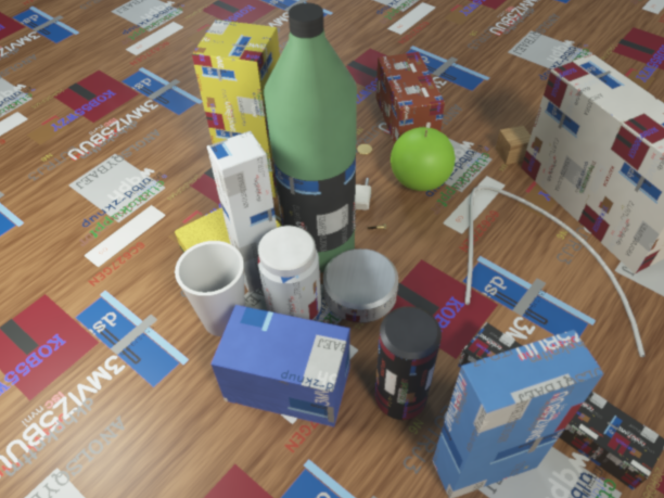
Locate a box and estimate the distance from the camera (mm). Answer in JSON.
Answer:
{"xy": [622, 161], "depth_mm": 665}

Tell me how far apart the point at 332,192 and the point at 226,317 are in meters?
0.17

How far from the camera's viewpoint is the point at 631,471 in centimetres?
54.3

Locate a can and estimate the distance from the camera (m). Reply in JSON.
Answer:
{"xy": [406, 361], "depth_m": 0.510}

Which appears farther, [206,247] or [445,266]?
[445,266]

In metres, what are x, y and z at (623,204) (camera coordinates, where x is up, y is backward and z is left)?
(0.050, -0.688, -0.330)

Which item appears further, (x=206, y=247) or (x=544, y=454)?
(x=206, y=247)

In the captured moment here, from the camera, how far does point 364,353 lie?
657mm

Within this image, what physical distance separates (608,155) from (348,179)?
0.30 m

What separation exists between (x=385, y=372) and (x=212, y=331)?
0.22 m

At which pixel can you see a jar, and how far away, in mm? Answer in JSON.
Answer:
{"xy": [290, 272], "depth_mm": 587}

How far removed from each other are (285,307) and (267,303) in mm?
29

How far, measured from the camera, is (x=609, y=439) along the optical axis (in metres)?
0.56

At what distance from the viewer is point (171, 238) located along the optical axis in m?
0.77

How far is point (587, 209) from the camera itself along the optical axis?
0.74 metres

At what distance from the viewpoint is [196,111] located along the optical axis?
3.034 ft

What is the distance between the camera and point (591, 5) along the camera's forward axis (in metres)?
1.08

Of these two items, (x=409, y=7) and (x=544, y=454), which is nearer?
(x=544, y=454)

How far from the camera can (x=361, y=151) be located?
2.810ft

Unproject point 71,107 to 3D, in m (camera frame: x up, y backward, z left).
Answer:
(0.220, -0.937, 0.407)
